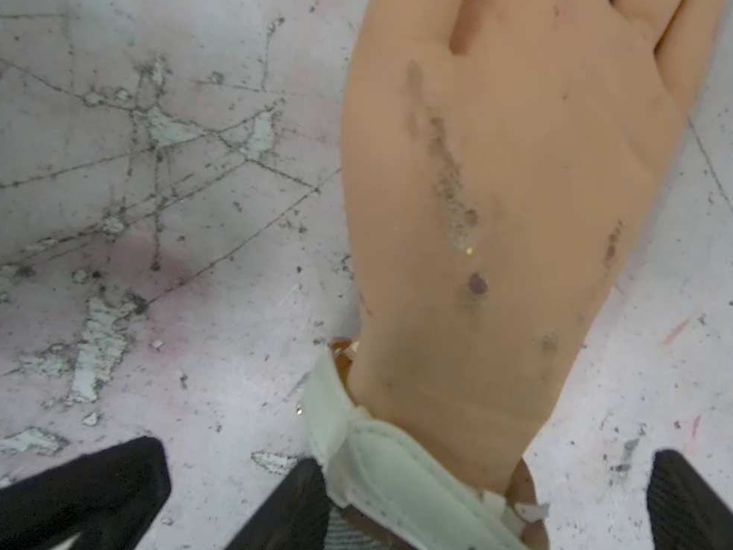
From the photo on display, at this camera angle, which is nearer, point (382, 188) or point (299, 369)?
point (382, 188)

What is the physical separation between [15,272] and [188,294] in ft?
0.159

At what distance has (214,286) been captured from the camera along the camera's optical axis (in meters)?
0.164

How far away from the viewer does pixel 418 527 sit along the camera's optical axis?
0.106 metres

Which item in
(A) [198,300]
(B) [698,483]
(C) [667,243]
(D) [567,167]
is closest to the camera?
(B) [698,483]

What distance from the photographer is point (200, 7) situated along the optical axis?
0.145 m

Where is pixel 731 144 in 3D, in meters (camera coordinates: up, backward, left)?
(0.035, -0.127, -0.108)

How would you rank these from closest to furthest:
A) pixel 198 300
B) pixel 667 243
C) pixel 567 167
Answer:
pixel 567 167 → pixel 667 243 → pixel 198 300

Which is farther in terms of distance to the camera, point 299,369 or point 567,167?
point 299,369

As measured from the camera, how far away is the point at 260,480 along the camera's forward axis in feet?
0.582

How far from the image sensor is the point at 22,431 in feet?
0.607

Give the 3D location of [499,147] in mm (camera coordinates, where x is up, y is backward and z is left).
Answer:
(24, -98, -27)

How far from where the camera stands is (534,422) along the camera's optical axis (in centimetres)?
11.8

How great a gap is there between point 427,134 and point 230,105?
0.079m

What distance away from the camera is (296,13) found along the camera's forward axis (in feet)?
0.462

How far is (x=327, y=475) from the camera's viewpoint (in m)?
0.117

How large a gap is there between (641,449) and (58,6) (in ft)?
0.687

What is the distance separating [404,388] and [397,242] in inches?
1.19

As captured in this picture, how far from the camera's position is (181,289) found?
166 mm

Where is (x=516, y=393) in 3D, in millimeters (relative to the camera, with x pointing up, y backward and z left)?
(-25, -113, -34)

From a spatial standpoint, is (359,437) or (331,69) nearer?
(359,437)

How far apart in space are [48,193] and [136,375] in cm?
5.5

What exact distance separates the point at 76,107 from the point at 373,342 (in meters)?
0.109
